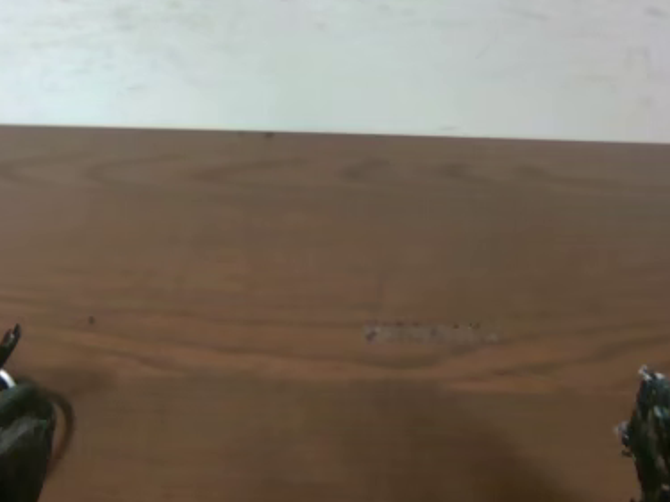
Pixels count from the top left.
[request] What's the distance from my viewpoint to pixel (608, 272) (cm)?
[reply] The camera is 41.4 cm from pixel (608, 272).
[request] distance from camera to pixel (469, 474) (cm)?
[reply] I'd say 27.9 cm.
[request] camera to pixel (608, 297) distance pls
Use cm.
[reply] Its depth is about 39.1 cm.
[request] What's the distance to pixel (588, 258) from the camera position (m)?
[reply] Estimated at 0.428 m.
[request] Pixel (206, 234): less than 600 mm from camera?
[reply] Yes.
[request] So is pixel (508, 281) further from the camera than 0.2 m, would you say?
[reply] Yes.
